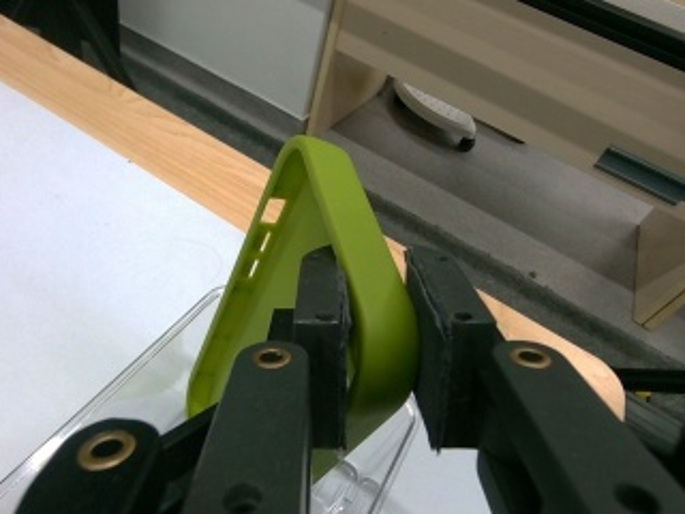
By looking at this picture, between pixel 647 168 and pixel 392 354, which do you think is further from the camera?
pixel 647 168

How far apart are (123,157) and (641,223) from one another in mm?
1917

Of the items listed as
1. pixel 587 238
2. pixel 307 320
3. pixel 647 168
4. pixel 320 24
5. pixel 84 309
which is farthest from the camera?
pixel 587 238

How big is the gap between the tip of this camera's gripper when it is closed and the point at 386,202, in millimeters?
1383

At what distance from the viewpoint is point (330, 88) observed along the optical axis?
4.889 ft

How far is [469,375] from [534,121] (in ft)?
4.155

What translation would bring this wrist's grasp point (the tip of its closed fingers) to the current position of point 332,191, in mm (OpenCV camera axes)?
(-9, -23, 5)

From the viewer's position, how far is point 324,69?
1.402 meters

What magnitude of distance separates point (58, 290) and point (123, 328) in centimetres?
4.5

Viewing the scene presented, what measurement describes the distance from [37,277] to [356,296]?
24.7cm

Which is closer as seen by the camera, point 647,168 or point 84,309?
point 84,309

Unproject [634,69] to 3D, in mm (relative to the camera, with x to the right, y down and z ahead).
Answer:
(643, -413, 1026)

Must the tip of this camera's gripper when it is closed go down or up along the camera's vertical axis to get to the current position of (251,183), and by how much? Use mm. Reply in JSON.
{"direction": "up", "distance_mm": 70}

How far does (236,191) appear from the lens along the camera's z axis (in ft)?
1.268

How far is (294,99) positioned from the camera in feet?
4.891

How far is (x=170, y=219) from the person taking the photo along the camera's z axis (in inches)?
12.48

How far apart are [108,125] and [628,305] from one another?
1.506 m

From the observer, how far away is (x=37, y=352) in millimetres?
232

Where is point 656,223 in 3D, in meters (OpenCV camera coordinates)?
(1.084, -0.115, 1.616)

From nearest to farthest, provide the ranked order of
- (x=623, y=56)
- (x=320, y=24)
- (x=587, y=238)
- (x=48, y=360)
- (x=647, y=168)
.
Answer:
(x=48, y=360) < (x=623, y=56) < (x=647, y=168) < (x=320, y=24) < (x=587, y=238)

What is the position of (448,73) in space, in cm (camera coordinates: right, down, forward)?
(28.0, -48.5, 123.3)

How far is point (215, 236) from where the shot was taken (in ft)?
1.041

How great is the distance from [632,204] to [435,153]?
841 mm

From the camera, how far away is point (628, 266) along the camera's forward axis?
1.563 m

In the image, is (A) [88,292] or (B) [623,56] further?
(B) [623,56]

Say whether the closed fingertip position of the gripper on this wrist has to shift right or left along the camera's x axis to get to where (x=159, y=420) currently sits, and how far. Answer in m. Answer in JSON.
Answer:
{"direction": "left", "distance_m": 0.096}

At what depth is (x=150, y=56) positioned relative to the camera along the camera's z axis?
1.667m
